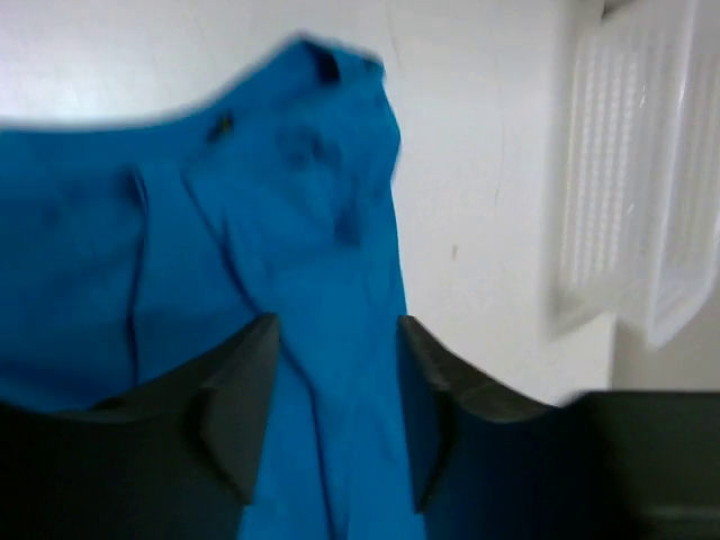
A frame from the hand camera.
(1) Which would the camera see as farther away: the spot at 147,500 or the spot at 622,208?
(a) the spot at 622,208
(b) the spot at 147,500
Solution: a
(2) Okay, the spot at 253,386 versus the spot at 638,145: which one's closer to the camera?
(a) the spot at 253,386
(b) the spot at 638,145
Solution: a
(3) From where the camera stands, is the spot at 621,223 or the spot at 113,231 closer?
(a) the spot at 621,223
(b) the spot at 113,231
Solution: b
